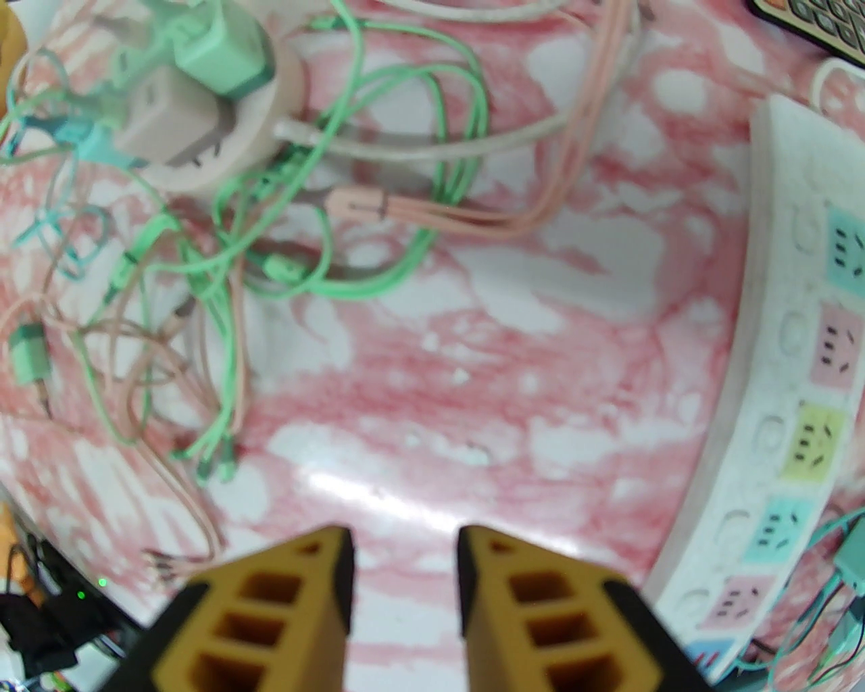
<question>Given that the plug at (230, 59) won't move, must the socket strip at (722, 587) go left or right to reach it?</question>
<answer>left</answer>
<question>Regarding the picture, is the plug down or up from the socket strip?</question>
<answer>up</answer>
